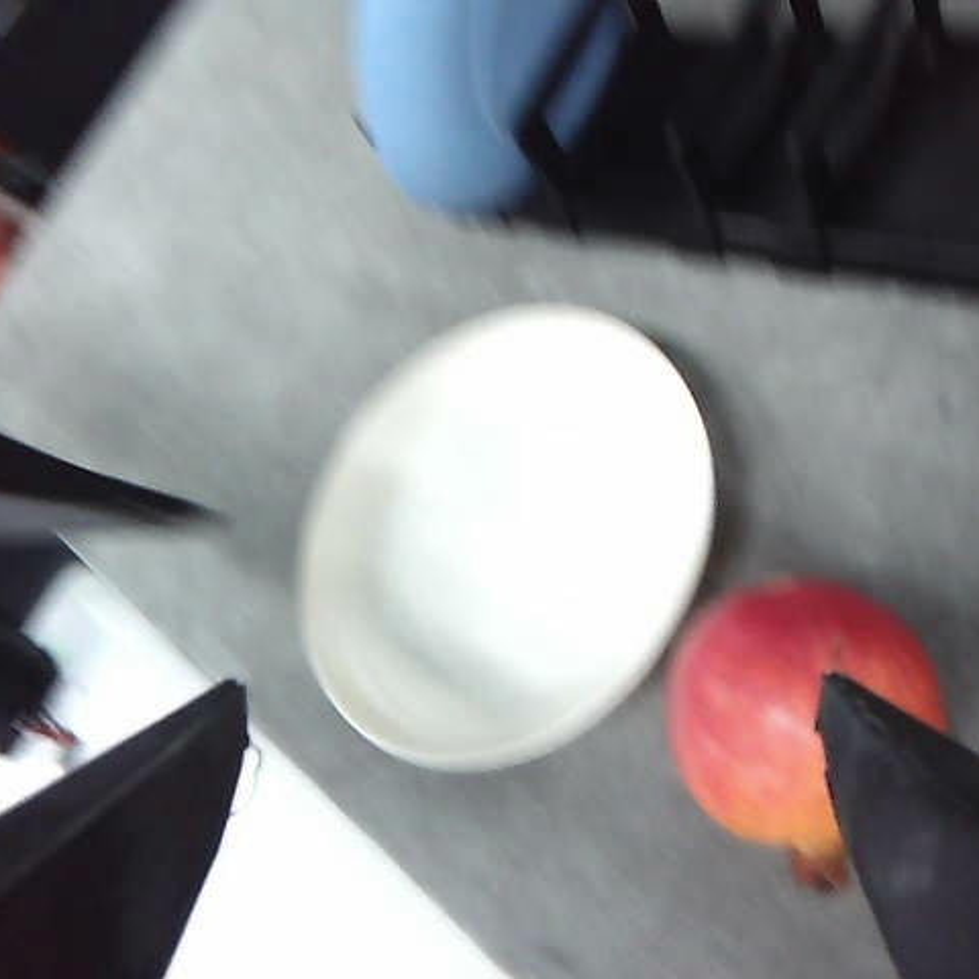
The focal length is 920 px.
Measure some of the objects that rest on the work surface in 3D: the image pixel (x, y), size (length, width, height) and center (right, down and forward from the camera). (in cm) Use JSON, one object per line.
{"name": "white oval bowl", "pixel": [512, 529], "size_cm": [20.0, 19.3, 2.3], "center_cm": [0.3, 1.7, 39.9]}

